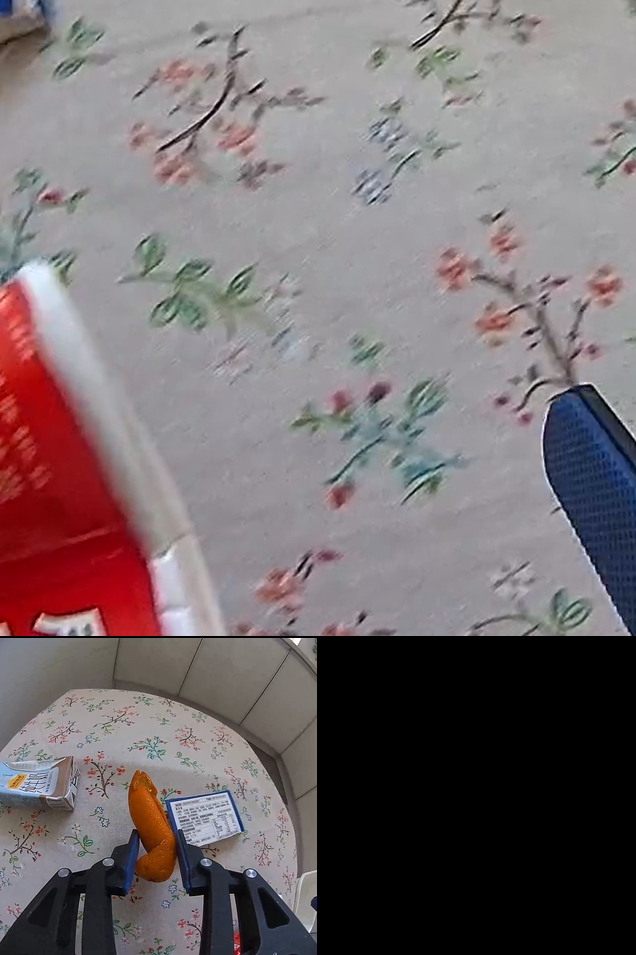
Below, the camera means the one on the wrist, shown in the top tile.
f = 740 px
Which has the larger distance to the camera, the point at (623, 513) or the red instant-noodle cup near (32, 605)?
=> red instant-noodle cup near (32, 605)
Need to know the nearer one: the point at (553, 139) or the point at (111, 444).
=> point at (111, 444)
Give me the range from the camera to the point at (565, 534). Use centimeters. Number only.
=> 18.1
Find the distance between the point at (216, 304) and the camera. Use centimeters. Number only.
=> 19.2
Would you say the point at (396, 367) sits under 12 cm away from the camera? Reply YES or NO.
=> NO
How far from the red instant-noodle cup near (32, 605) is the point at (553, 139), in centimeters? Number only.
=> 18.7
How far into the scene is the point at (407, 101), counting from the camera, in centimeters? Number only.
=> 21.3
